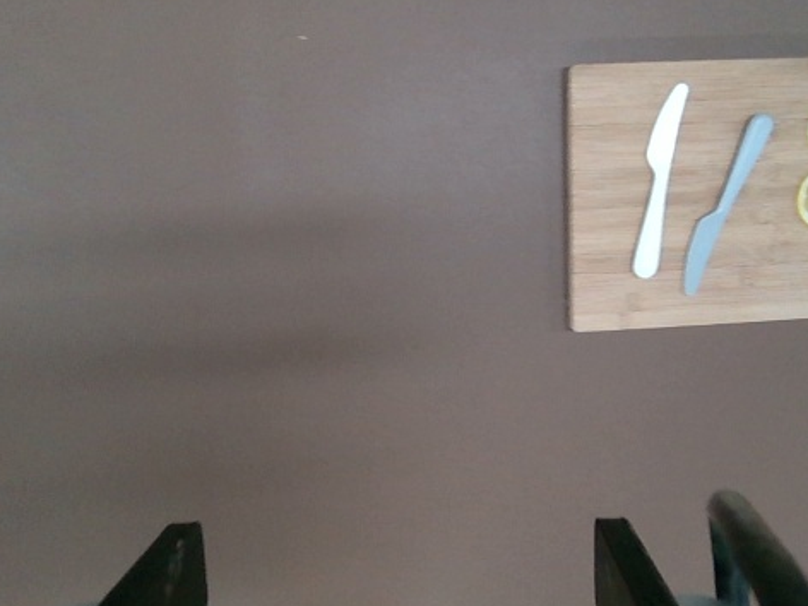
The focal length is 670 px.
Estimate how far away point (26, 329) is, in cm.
58.9
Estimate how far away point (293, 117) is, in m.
0.573
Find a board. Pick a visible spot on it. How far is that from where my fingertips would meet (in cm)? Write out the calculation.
Where the fingertips would meet: at (398, 529), depth ~ 16.4 cm
Board: at (774, 269), depth ~ 61.3 cm
Ahead = object depth - fingertip depth = 61.3 - 16.4 = 44.9 cm
Right of the fingertips ~ 32.0 cm
Down from the fingertips ~ -7.7 cm
Total distance = sqrt(ahead**2 + right**2 + down**2) = sqrt(44.9**2 + 32.0**2 + (-7.7)**2) = 55.7 cm
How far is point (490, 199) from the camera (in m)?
0.597
